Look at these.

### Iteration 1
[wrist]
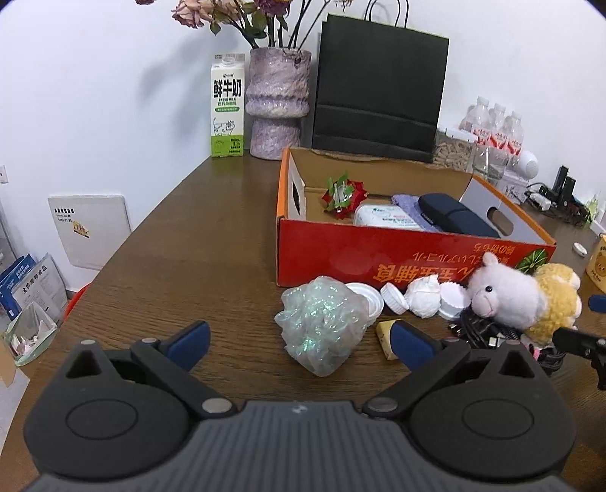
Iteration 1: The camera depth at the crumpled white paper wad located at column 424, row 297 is 9.2 in.

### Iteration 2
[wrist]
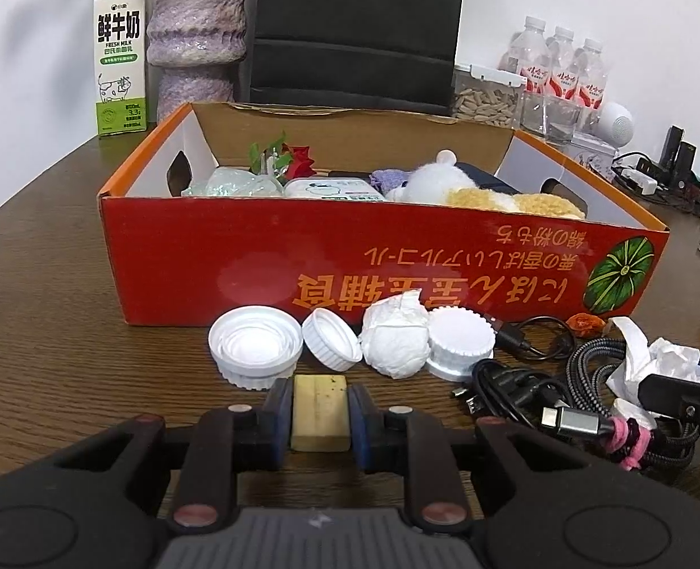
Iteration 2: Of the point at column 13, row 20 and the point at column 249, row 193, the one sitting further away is the point at column 13, row 20.
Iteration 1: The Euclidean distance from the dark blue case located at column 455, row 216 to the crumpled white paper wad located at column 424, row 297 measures 7.1 in.
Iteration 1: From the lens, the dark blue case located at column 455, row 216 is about 13.7 in away.
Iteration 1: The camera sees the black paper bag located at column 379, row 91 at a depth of 19.0 in.
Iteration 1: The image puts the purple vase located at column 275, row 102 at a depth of 19.5 in.
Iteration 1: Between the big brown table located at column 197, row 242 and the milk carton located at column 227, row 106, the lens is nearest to the big brown table.
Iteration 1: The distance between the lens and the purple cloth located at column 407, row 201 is 16.7 in.
